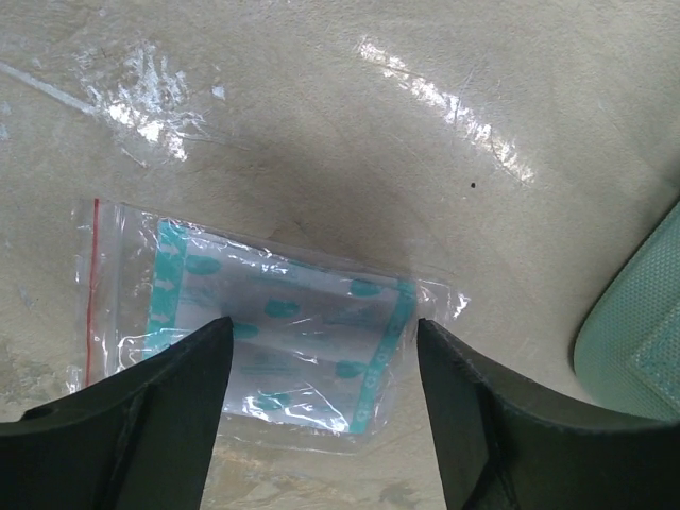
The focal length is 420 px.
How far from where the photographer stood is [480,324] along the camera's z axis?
16.2 cm

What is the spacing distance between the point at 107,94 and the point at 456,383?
124 mm

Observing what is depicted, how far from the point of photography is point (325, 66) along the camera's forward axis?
120 mm

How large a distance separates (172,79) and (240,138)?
0.080 ft

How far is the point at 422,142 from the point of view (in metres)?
0.13

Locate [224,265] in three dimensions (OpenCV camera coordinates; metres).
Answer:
(-0.041, 0.002, 0.141)

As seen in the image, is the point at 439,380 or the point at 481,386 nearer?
the point at 481,386

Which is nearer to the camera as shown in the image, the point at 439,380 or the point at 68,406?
the point at 68,406

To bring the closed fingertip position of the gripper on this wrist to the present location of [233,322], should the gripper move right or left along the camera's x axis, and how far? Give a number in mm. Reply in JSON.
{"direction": "left", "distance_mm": 33}

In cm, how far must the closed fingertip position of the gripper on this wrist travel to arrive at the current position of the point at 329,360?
1.7

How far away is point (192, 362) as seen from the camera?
0.362 feet

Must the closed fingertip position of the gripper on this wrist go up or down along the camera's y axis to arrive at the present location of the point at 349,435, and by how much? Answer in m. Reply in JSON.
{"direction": "down", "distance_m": 0.051}

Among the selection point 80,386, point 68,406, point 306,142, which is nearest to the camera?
point 68,406

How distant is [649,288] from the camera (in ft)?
0.46

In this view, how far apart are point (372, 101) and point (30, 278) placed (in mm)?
126

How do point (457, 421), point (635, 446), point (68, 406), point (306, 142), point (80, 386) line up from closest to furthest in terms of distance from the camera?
point (635, 446) → point (68, 406) → point (457, 421) → point (306, 142) → point (80, 386)

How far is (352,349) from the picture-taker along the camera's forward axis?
156mm

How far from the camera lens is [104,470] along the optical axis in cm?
7.0

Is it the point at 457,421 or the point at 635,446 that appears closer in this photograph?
the point at 635,446

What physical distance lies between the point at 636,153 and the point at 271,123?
12.4 cm

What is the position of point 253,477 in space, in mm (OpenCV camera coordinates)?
(-41, 97, 182)

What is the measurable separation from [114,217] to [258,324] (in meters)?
0.06

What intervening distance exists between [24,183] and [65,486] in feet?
0.33

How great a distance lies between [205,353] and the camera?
0.394ft

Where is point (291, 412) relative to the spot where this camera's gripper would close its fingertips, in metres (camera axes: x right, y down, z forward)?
(-0.014, 0.038, 0.019)

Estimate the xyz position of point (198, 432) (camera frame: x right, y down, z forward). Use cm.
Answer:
(-4.1, 4.9, 11.4)

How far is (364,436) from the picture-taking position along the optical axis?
0.18 m
